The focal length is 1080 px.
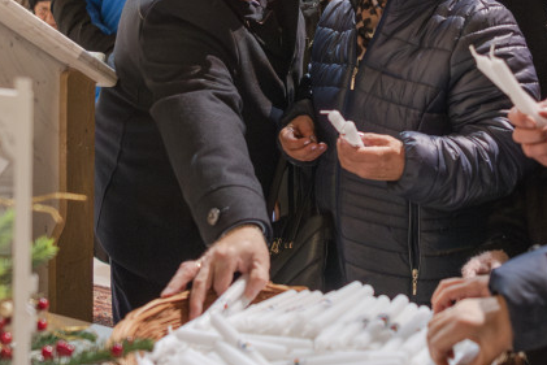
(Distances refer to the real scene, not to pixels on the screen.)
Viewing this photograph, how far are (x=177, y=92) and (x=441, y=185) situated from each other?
532 mm

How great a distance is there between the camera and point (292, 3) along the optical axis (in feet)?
7.62

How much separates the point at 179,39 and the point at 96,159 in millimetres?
600

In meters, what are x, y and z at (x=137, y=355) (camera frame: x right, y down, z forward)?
(-0.16, 0.21, 1.38)

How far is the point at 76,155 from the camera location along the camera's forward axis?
2214 mm

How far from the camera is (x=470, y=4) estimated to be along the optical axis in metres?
2.02

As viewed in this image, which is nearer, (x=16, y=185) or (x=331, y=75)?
(x=16, y=185)

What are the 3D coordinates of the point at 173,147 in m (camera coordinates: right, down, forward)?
(-0.18, -0.06, 2.01)

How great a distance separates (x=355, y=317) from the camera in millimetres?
1483

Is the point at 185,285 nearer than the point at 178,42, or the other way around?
the point at 185,285

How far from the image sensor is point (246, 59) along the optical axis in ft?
7.19

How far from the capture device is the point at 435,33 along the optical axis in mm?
2011

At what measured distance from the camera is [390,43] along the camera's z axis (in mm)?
2073

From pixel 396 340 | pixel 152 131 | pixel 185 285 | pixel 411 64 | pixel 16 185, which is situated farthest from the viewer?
pixel 152 131

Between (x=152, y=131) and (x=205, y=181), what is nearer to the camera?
(x=205, y=181)

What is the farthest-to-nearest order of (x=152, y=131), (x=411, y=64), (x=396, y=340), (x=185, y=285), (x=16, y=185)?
(x=152, y=131) → (x=411, y=64) → (x=185, y=285) → (x=396, y=340) → (x=16, y=185)

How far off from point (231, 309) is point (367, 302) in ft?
0.63

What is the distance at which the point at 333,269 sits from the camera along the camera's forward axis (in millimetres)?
2391

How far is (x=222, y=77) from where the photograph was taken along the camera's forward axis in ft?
6.90

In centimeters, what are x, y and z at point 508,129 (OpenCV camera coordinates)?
(43, -10, 195)

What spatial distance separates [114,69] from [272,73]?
372 mm

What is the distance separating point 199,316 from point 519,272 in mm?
485

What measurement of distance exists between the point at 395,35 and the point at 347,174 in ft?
0.97
